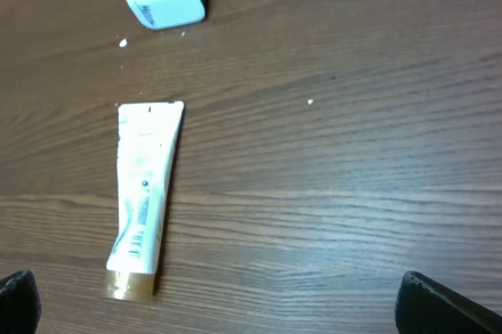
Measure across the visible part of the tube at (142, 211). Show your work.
Actual size ≈ 21.7 cm
Endpoints: (135, 301), (151, 102)
Size in pixels = √((151 − 135)² + (301 − 102)²) = 200 px
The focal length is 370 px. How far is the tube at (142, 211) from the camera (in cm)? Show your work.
Distance = focal length × actual size / size in pixels = 370 × 21.7 / 200 = 40.1 cm
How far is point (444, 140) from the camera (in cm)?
31.3
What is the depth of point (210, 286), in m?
0.355
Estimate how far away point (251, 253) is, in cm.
34.9
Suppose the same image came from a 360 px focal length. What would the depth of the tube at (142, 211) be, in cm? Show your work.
Distance = focal length × actual size / size in pixels = 360 × 21.7 / 200 = 39.1 cm
